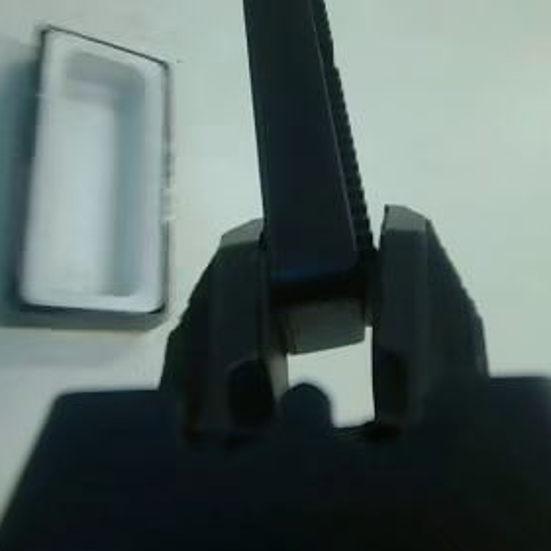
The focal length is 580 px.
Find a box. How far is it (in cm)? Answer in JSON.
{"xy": [93, 171], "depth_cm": 22.7}
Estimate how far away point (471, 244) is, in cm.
36.8
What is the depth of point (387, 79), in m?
0.370
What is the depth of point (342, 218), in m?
0.105
